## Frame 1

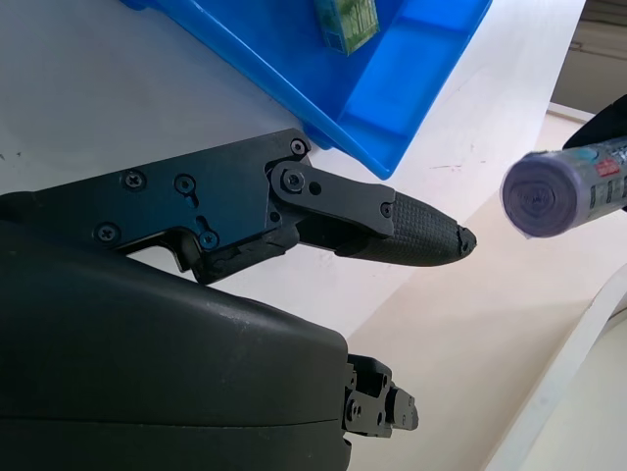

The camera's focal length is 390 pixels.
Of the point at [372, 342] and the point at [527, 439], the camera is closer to the point at [527, 439].
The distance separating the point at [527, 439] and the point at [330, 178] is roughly 674 millimeters.
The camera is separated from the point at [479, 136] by 580 millimeters.
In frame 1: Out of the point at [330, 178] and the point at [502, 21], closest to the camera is the point at [330, 178].
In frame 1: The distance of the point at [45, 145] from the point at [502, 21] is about 503 millimeters.
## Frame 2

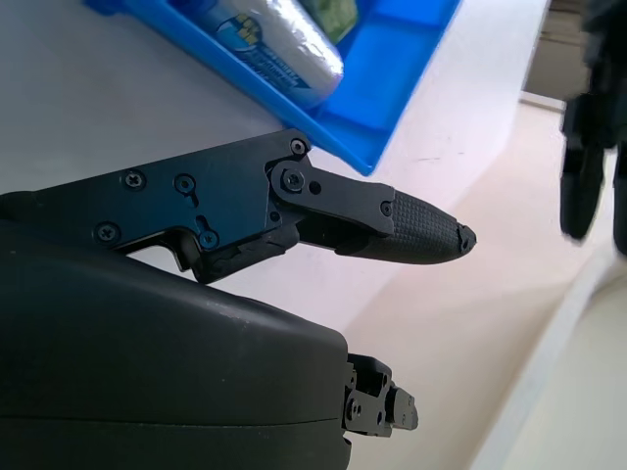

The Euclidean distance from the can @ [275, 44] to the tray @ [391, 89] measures 134 millimeters.
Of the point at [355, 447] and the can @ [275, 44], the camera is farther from the point at [355, 447].
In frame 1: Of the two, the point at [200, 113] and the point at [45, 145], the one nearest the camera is the point at [45, 145].
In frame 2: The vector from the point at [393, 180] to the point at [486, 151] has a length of 340 millimeters.
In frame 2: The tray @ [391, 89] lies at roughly 321 millimeters from the camera.
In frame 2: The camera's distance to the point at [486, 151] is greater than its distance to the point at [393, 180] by 237 millimeters.
